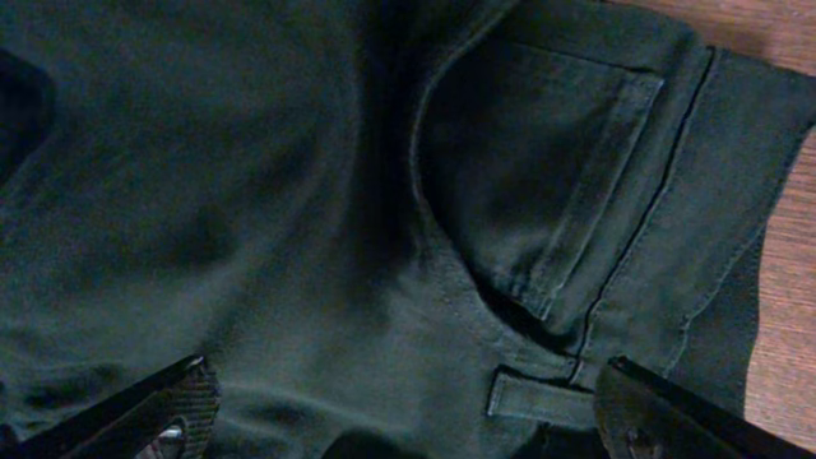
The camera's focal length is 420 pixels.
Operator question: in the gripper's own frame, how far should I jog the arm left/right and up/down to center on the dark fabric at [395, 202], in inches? left by 0.1, then up by 0.9
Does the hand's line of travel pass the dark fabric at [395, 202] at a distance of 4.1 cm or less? Yes
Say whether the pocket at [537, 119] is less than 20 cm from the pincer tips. Yes
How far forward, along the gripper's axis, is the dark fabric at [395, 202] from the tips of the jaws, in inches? 2.2
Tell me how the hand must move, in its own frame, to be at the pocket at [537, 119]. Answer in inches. right by 1.6, then up by 1.9, then forward by 2.2
